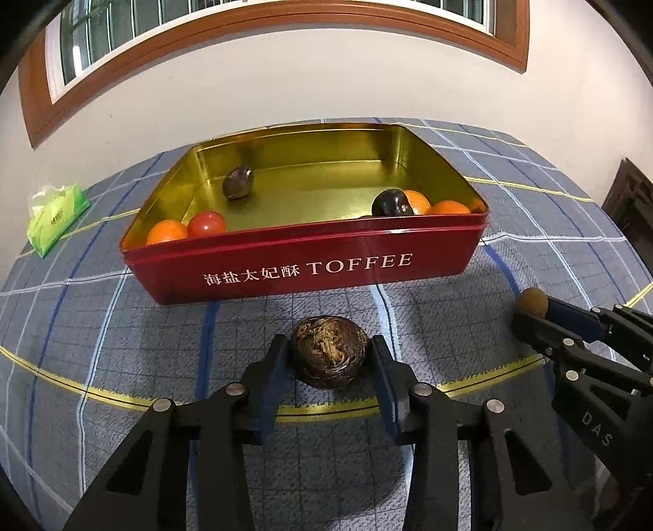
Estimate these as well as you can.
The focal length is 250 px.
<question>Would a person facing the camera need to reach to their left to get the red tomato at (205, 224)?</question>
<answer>no</answer>
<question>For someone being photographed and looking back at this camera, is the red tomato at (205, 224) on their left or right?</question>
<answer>right</answer>
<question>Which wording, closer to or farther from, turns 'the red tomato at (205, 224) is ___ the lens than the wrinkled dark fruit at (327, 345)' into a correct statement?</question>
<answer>farther from</answer>
